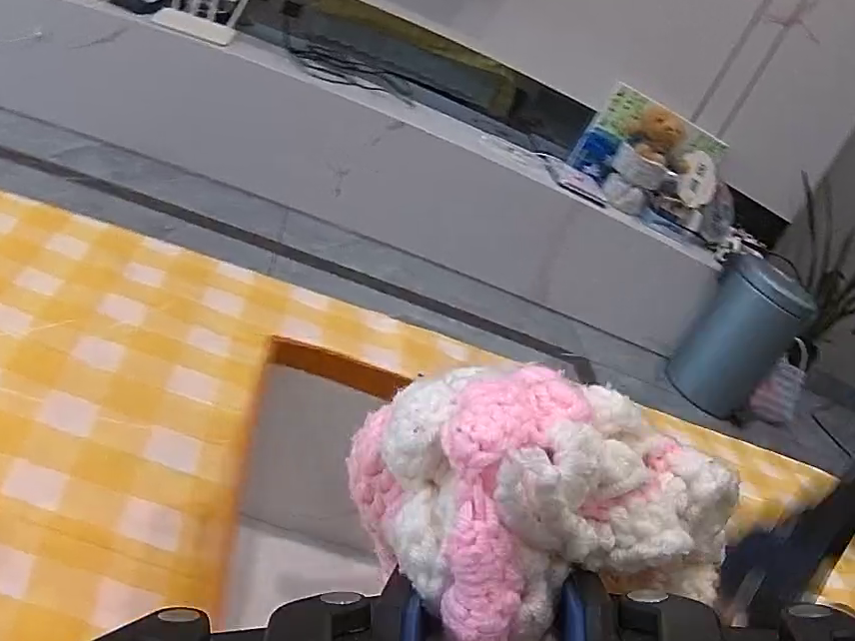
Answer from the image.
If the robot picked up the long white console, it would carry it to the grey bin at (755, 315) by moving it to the right in the frame.
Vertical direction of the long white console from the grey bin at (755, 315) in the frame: up
